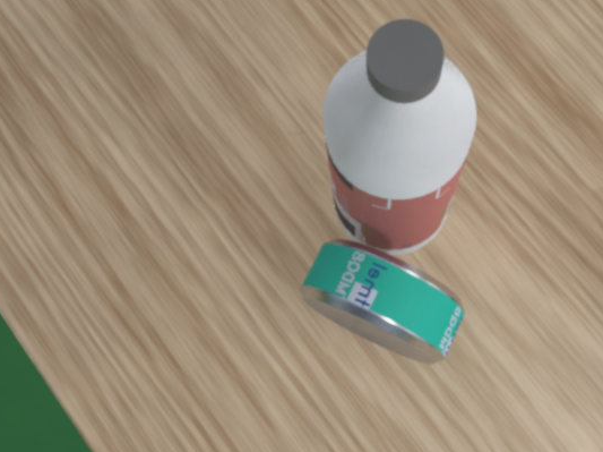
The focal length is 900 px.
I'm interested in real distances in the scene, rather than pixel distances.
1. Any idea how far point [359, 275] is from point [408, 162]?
roughly 8.4 cm
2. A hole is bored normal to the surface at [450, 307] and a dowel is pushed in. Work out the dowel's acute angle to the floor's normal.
roughly 54 degrees
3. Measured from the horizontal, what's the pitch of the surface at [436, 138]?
roughly 62 degrees
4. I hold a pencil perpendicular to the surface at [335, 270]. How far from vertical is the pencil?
roughly 39 degrees
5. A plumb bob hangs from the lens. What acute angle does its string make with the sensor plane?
roughly 75 degrees
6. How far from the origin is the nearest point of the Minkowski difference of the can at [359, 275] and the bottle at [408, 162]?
roughly 1.3 cm
